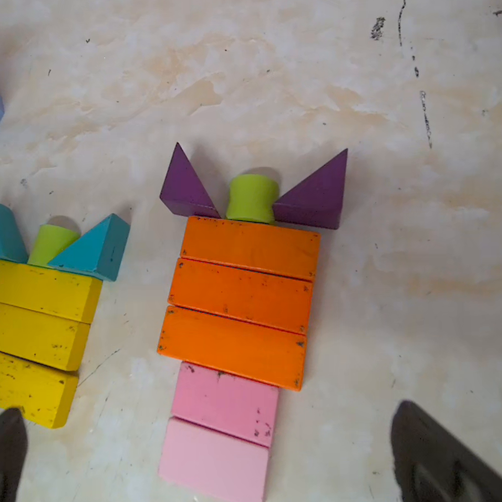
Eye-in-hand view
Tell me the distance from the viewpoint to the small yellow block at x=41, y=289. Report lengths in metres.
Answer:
0.270
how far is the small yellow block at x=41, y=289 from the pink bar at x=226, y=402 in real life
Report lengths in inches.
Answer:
5.9
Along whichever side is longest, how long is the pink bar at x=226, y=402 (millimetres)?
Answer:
58
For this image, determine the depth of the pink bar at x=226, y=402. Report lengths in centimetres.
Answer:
21.3
